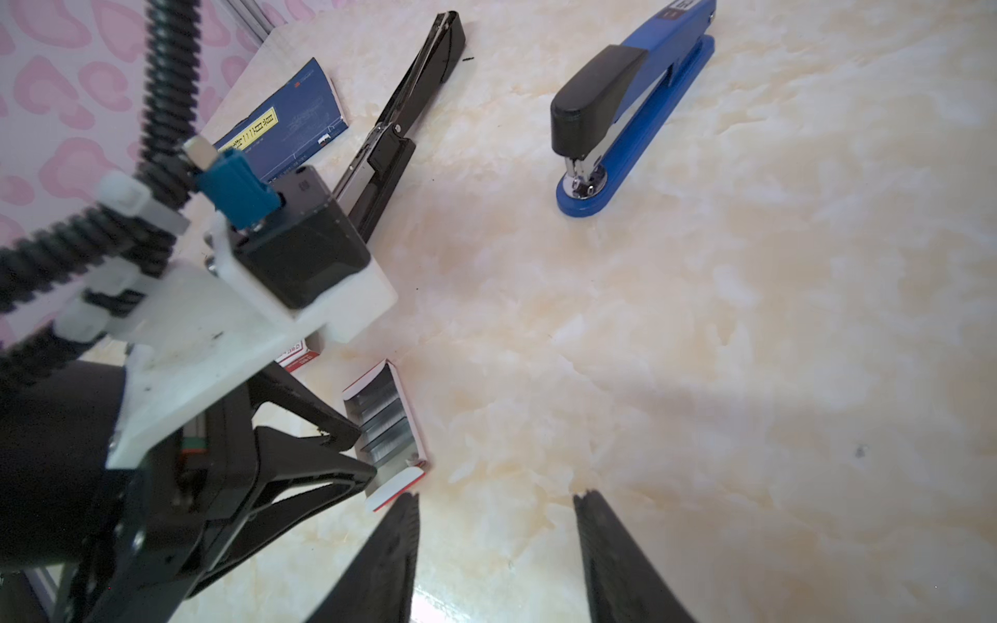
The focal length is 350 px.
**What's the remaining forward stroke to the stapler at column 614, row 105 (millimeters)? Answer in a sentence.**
The approach depth from the fingertips to the stapler at column 614, row 105 is about 154 mm.

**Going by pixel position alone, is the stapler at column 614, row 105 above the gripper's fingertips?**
Yes.

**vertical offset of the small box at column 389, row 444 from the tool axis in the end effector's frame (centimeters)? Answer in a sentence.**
The gripper's vertical error to the small box at column 389, row 444, expressed in its own frame, is 8 cm down.

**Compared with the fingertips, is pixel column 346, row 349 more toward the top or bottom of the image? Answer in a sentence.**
Pixel column 346, row 349 is closer to the top edge than the fingertips.

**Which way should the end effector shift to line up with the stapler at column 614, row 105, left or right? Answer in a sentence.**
Relative to the gripper, the stapler at column 614, row 105 is on the right.

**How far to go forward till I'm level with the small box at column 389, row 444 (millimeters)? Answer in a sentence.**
In the gripper's forward direction, the gap from the tips to the small box at column 389, row 444 measures 99 mm.

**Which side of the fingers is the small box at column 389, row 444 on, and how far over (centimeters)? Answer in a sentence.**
Measured sideways from the fingers, the position of the small box at column 389, row 444 is 6 cm left.

